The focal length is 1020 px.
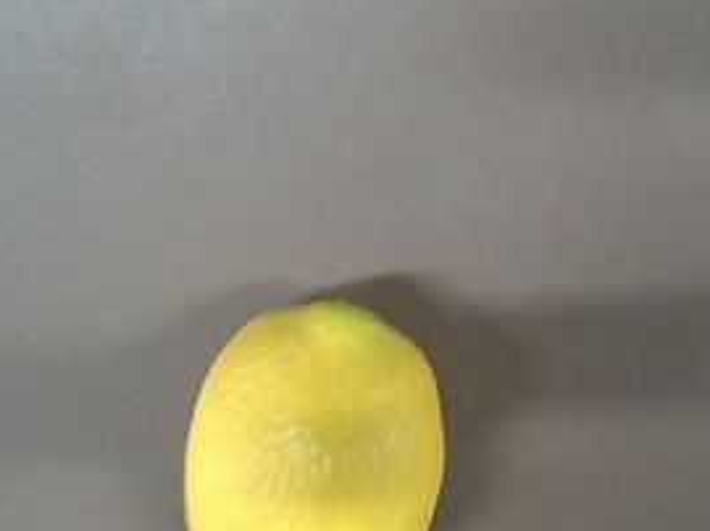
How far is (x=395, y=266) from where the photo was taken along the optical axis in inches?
10.76

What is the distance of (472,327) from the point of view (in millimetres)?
275

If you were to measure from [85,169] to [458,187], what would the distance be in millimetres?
98

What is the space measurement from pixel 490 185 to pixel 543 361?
5.1 cm

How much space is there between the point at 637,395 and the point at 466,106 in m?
0.092

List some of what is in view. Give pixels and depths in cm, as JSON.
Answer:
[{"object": "lemon", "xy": [314, 458], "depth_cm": 22.9}]

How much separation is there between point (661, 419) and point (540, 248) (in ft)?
0.196

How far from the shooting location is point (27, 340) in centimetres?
29.1

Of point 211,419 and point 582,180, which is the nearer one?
point 211,419

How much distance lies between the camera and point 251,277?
0.279 metres

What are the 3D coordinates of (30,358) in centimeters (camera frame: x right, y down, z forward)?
(-8.9, 2.6, 29.2)

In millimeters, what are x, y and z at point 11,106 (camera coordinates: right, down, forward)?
(-88, -41, 274)

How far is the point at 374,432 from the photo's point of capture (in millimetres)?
231

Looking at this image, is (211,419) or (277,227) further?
(277,227)

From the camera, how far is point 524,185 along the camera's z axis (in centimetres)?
26.4

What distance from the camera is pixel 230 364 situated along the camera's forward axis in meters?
0.245

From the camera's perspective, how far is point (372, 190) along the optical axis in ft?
0.882
